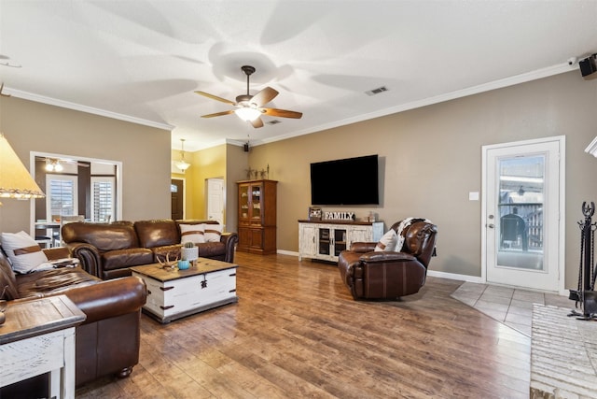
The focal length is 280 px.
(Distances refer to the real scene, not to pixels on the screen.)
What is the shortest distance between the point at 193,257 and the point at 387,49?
322cm

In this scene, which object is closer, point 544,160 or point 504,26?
point 504,26

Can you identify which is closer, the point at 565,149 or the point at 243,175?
the point at 565,149

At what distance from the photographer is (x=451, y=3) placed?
7.82 feet

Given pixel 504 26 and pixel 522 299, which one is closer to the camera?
pixel 504 26

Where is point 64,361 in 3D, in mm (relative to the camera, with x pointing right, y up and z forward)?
(-962, -664, 1135)

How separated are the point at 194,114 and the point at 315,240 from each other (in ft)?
11.2

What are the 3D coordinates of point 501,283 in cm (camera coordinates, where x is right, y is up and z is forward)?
(291, -120, 395)

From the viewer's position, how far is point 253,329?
2.57 m

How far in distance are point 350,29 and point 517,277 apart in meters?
3.89

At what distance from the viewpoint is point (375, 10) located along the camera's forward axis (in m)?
2.47

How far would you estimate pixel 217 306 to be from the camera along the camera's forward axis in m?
3.11

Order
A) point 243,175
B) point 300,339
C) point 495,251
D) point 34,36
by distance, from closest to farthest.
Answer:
point 300,339 < point 34,36 < point 495,251 < point 243,175

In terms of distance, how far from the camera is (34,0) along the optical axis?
7.70 feet

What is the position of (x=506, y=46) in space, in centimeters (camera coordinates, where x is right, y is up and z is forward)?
(229, 168, 303)

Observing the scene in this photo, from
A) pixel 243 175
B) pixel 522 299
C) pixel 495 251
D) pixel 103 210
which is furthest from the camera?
pixel 243 175

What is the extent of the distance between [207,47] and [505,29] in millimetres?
3062

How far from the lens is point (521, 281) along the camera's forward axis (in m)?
3.79

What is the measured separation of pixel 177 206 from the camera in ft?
28.1

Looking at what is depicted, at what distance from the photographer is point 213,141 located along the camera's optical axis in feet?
24.3

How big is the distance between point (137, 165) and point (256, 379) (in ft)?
17.2

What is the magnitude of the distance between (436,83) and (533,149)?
1.56m

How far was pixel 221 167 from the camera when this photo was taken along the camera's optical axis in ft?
24.3
